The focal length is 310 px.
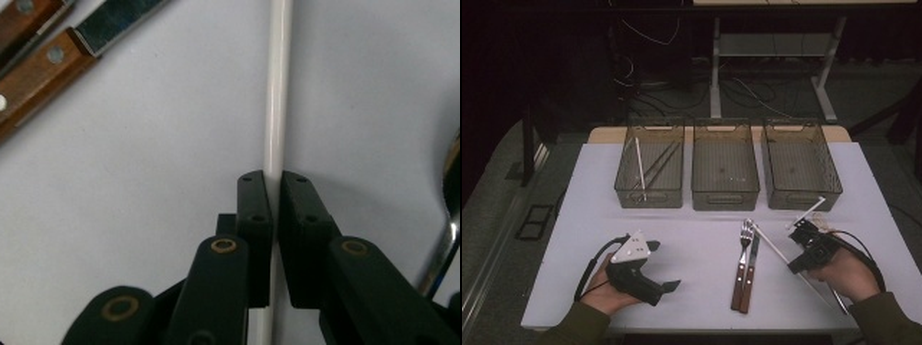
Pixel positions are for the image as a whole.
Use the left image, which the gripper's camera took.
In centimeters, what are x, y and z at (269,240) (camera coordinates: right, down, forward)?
(0.9, 1.6, 7.2)

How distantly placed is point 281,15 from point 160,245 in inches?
3.52

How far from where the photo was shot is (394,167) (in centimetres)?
10.0

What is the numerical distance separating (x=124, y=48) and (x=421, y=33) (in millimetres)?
100

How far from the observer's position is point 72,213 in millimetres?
122

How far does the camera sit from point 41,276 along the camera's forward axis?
0.126 meters

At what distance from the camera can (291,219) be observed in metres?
0.078

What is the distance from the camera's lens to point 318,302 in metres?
0.074

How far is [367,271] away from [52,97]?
0.122 metres

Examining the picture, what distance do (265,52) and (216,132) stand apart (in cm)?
3.2

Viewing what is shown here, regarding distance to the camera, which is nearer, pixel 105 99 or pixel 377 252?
pixel 377 252

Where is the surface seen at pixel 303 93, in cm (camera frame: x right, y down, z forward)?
(2.5, -2.6, 10.3)

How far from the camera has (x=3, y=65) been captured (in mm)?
114

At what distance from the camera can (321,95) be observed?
0.102 meters

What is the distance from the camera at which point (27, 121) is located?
4.84 inches

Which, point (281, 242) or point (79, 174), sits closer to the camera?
point (281, 242)

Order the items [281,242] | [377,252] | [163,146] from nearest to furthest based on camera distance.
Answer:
1. [377,252]
2. [281,242]
3. [163,146]
